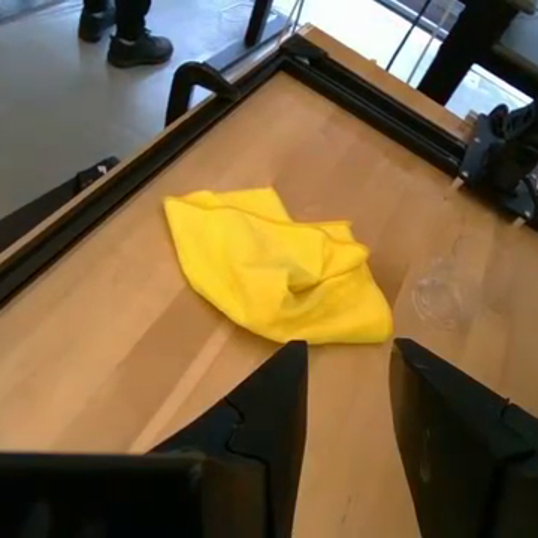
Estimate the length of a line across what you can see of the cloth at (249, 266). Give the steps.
Physical size ≈ 19.8 cm
Opposite edges: (181, 266), (366, 266)
Apparent size = 366 − 181 = 185 px
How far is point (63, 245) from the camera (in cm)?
41.8
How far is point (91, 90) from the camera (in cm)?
177.3
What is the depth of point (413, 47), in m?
2.615
